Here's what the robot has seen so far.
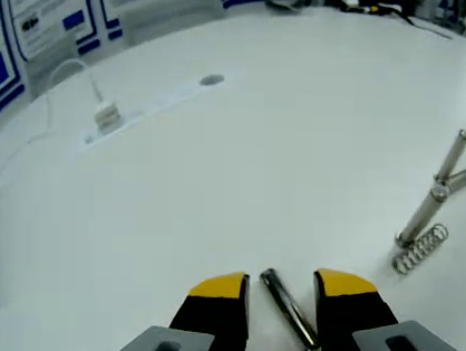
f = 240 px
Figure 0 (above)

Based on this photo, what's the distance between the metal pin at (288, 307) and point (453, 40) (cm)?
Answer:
123.1
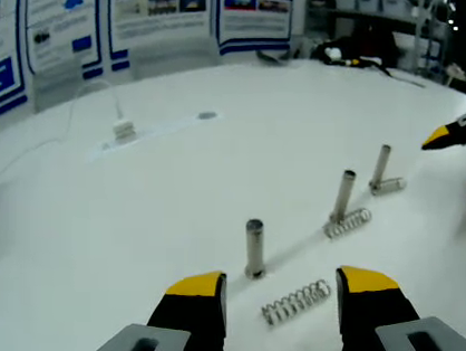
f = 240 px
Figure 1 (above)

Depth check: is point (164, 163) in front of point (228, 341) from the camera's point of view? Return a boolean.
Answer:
False
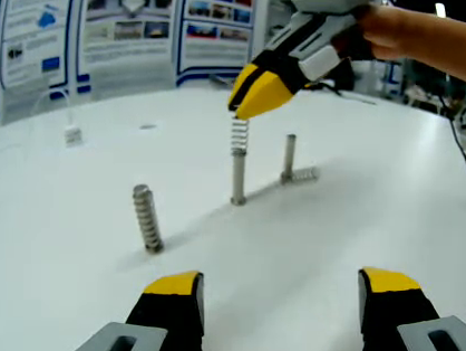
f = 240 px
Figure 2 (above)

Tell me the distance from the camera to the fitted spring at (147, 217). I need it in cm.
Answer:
16.7
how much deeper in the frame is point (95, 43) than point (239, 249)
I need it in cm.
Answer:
134.4
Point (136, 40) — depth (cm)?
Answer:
175.2
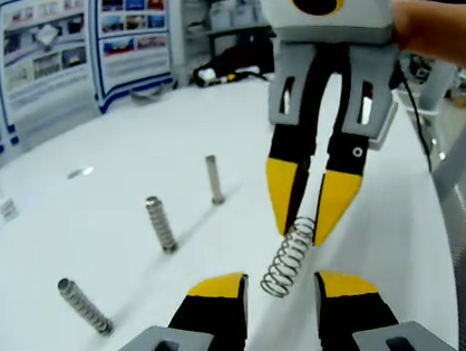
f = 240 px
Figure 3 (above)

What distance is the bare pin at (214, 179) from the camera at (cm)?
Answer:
26.1
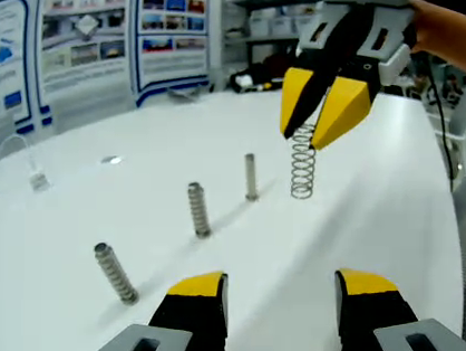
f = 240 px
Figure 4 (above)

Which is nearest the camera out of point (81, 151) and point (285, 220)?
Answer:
point (285, 220)
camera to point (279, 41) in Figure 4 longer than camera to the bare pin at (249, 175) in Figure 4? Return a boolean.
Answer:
True
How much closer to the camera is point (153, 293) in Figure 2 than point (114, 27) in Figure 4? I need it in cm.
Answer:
157.0
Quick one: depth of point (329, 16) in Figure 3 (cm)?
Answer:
9.4
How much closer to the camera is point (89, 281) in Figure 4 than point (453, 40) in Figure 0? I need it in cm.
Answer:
39.2
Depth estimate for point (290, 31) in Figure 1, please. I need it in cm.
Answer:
233.6
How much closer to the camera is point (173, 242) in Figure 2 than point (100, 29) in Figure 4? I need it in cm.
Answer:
136.4
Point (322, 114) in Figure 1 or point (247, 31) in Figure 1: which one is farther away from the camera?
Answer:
point (247, 31) in Figure 1
